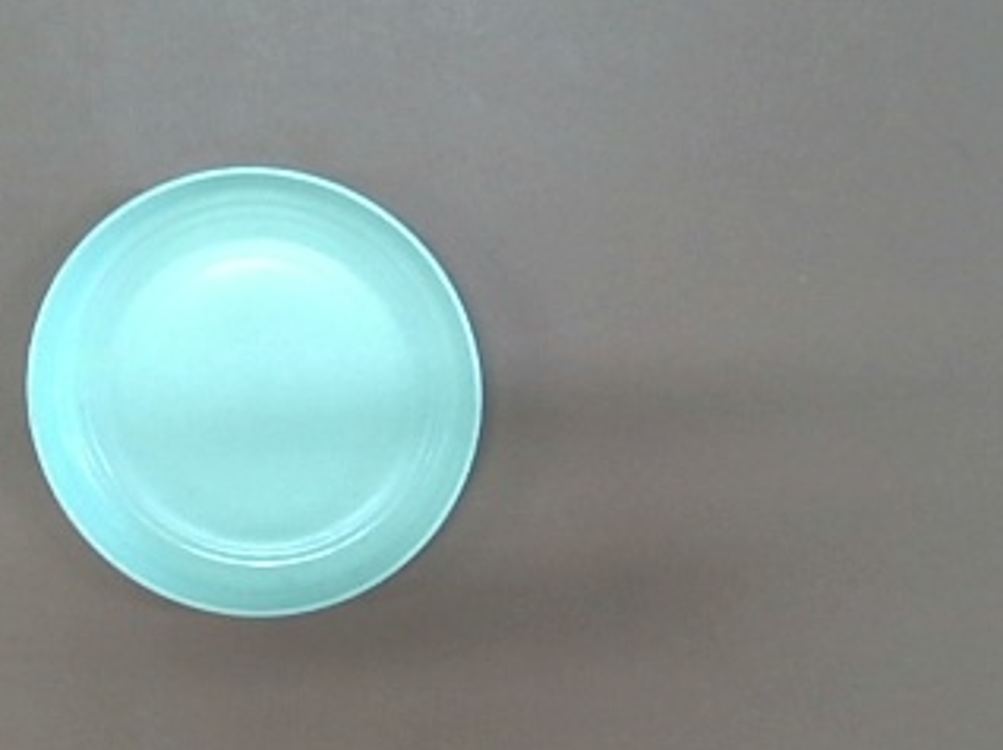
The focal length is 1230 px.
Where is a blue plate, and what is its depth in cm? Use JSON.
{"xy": [253, 376], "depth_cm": 54.4}
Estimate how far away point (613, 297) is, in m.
0.54
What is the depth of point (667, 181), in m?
0.53
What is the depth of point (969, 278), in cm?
53.5
